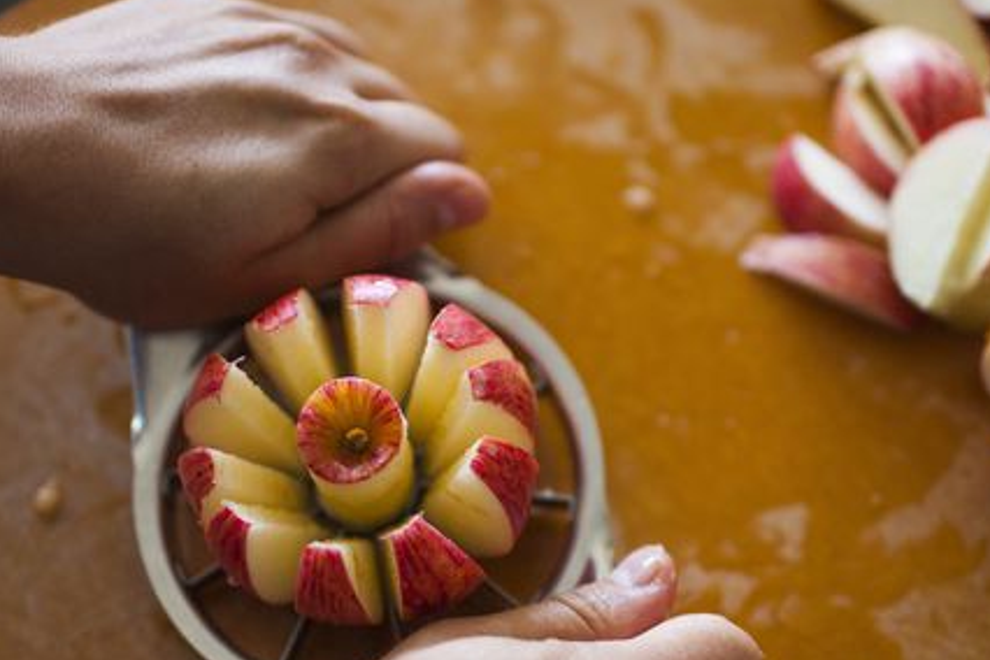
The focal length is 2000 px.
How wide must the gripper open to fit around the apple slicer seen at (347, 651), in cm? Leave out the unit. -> 10.8
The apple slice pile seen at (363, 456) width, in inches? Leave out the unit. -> 3.1
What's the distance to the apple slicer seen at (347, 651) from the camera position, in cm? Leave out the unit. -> 45.1
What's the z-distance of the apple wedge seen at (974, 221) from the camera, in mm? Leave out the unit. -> 472
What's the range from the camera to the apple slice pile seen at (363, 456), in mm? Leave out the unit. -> 422
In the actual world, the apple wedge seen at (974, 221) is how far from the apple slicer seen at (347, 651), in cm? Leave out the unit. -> 17.8
